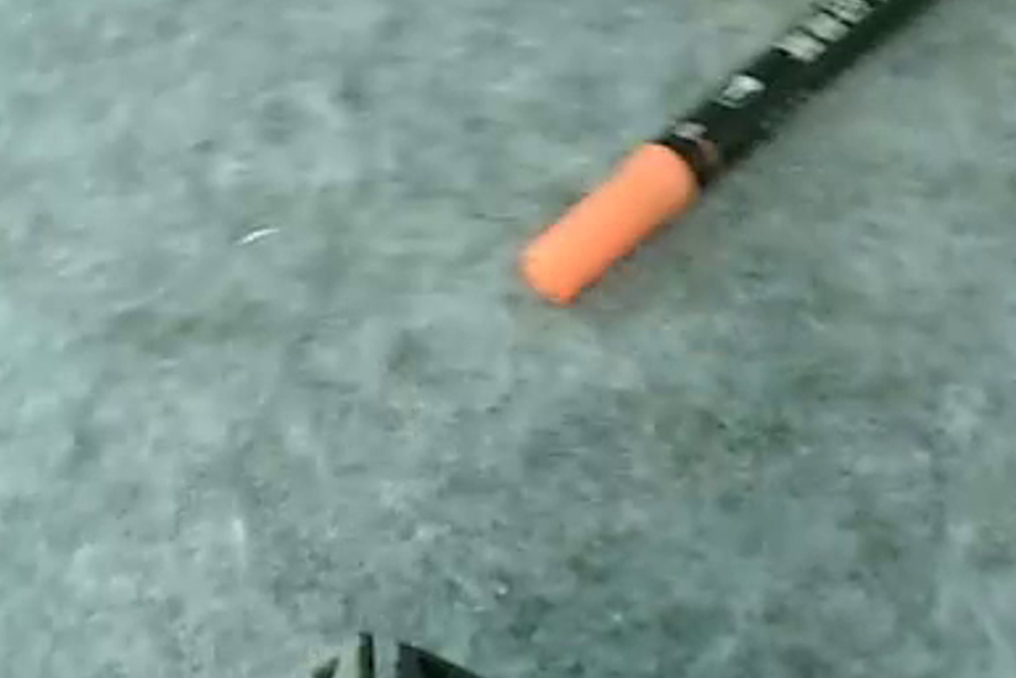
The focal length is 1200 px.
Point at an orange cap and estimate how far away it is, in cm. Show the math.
Pixel: (653, 185)
Edges: (530, 283), (683, 161)
Span in pixels = sqrt((683 - 530)^2 + (283 - 161)^2) = 196 px
Actual span ≈ 2.4 cm
Depth = focal length * actual span / span in pixels = 1200 * 2.4 / 196 = 14.7 cm
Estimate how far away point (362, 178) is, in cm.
15.6
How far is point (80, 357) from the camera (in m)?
0.151
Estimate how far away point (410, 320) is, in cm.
15.3
